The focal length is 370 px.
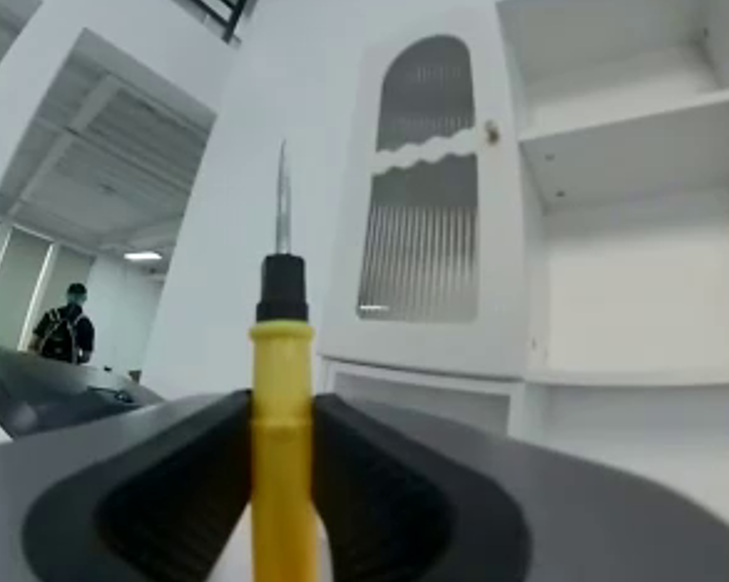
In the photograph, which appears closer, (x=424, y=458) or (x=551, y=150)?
(x=424, y=458)

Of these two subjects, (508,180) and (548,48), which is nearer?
(508,180)

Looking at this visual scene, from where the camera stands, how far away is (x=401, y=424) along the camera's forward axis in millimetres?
97

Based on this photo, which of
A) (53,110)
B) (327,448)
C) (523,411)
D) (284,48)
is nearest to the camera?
(327,448)

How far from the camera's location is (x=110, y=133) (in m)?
2.191

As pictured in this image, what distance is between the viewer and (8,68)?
822mm

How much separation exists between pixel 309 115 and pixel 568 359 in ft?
3.428

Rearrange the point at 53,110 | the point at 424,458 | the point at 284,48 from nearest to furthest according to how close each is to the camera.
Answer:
the point at 424,458, the point at 284,48, the point at 53,110

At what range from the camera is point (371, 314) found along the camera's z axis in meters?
0.553

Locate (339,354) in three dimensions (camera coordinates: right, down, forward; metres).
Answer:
(-0.035, 0.094, 0.560)

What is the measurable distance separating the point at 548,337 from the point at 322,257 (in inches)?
22.27

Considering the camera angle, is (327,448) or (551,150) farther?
(551,150)

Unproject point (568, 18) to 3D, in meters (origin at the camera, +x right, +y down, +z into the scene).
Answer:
(0.415, -0.487, 0.570)

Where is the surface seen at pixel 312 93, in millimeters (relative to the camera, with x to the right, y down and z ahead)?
(-171, -706, 1208)

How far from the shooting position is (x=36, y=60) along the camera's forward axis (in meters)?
0.900

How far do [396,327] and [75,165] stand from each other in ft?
12.021

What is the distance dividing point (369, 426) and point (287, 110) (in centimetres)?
140.5

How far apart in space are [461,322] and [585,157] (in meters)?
0.313

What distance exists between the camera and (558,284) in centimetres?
66.1

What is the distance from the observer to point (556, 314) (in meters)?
0.655

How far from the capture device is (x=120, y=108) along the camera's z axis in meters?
1.895

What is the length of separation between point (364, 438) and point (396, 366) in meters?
0.433

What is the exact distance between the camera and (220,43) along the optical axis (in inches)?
64.97
